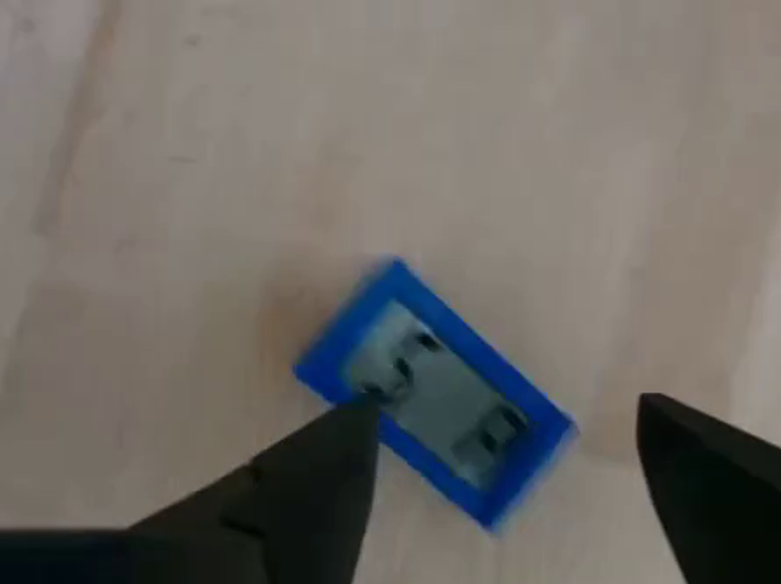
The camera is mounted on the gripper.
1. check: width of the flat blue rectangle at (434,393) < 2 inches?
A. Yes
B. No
A
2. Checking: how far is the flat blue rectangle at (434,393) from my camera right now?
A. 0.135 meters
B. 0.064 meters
A
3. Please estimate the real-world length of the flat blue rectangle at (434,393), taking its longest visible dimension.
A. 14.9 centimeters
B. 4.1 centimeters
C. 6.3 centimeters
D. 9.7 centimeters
C
